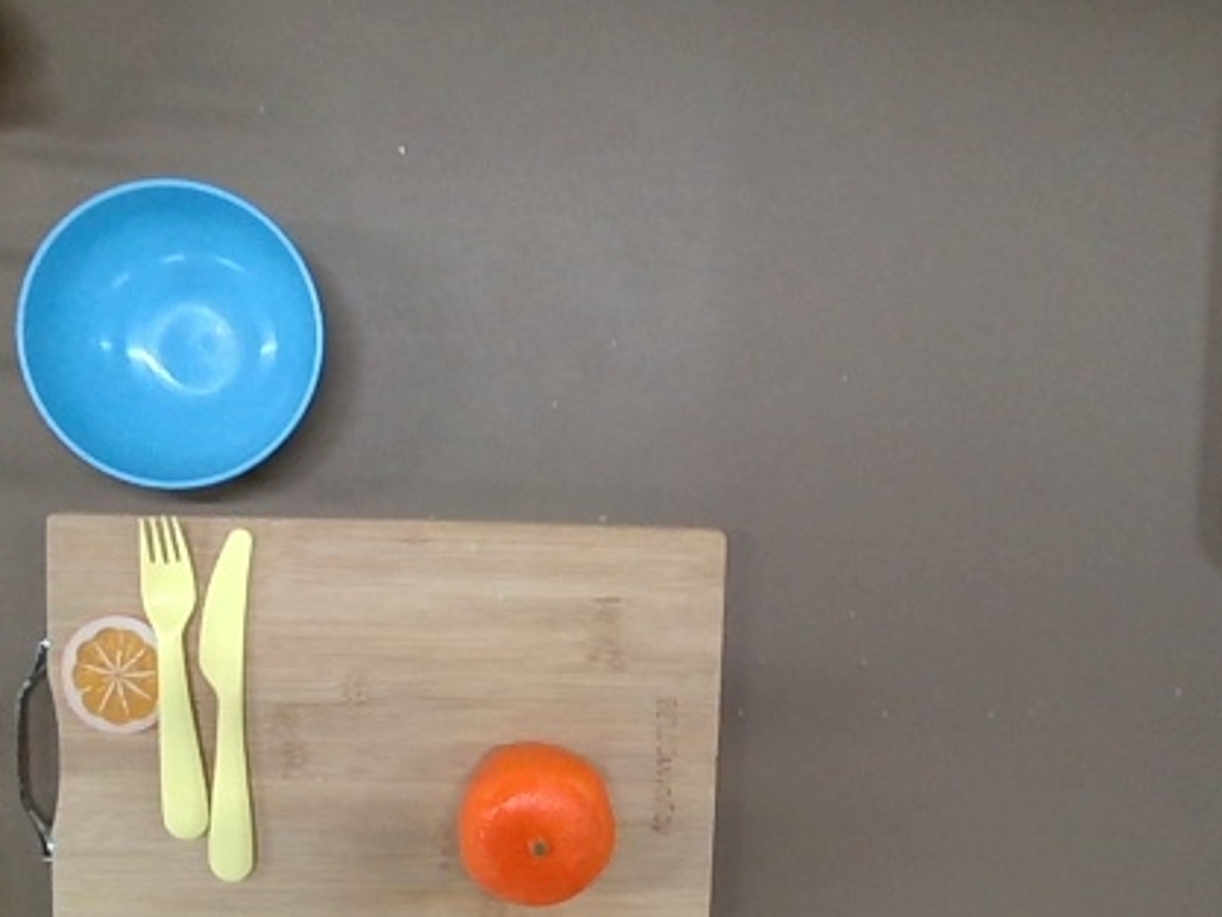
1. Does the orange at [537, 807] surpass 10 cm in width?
no
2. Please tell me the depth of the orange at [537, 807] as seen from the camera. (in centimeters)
50.6
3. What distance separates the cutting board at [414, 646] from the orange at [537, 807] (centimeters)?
10.2
